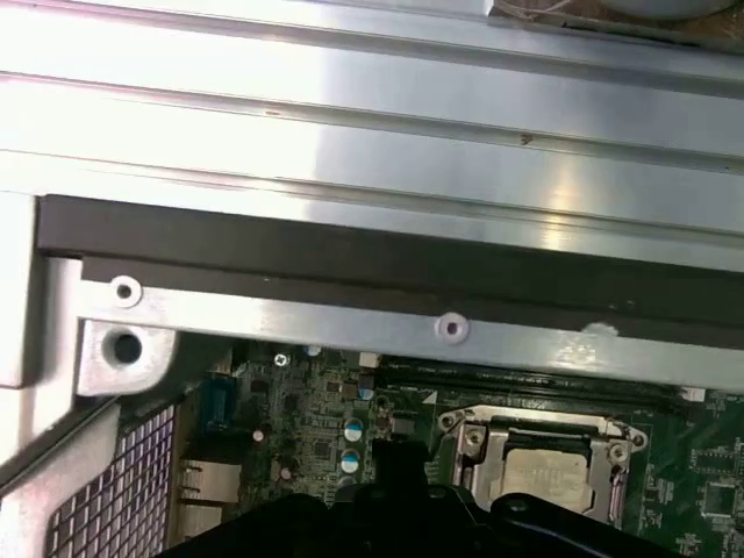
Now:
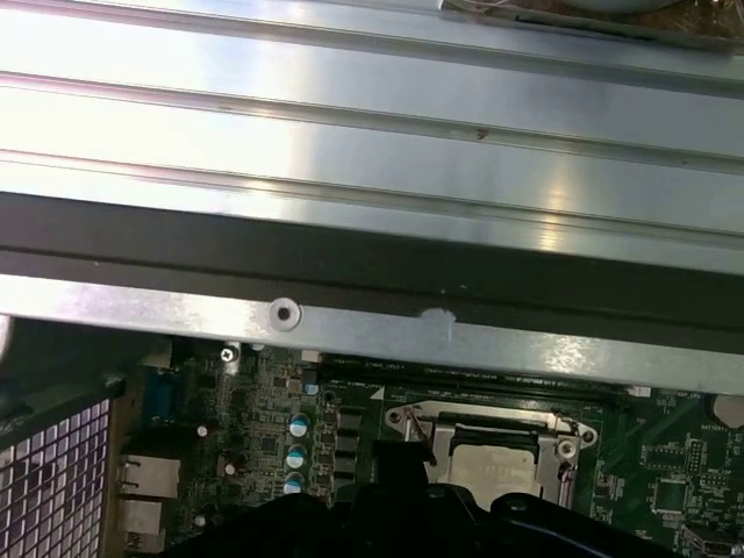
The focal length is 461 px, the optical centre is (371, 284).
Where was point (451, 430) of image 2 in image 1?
[504, 434]
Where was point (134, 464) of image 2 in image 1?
[195, 469]
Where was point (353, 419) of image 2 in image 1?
[406, 423]
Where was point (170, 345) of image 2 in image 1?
[230, 351]
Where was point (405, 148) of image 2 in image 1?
[453, 153]
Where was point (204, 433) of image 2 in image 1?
[259, 437]
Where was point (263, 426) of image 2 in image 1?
[315, 430]
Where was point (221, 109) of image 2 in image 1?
[271, 115]
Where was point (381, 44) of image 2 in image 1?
[430, 50]
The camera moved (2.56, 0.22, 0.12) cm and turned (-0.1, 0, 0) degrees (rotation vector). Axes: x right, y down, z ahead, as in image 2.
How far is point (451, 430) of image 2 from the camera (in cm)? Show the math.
In image 1: (504, 434)
Lens distortion: small
With the camera's turn undone = (504, 434) rotated by (0.1, 0, 0) degrees = (504, 433)
Shift in x = 504 - 451 = 53 px
Pixels from centre = 504 - 371 = 133 px
Depth = (focal length * move right - pixels from centre * move ahead) / shift = (461 * 2.56 - 133 * 0.12) / 53 = (1180.16 - 15.96) / 53 = 1164.2 / 53 = 22.0 cm
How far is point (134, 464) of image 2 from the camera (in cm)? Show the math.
In image 1: (195, 469)
Lens distortion: small
With the camera's turn undone = (195, 469) rotated by (0.1, 0, 0) degrees = (195, 468)
Shift in x = 195 - 134 = 61 px
Pixels from centre = 195 - 371 = -176 px
Depth = (focal length * move right - pixels from centre * move ahead) / shift = (461 * 2.56 - (-176) * 0.12) / 61 = (1180.16 - (-21.12)) / 61 = 1201.28 / 61 = 19.7 cm
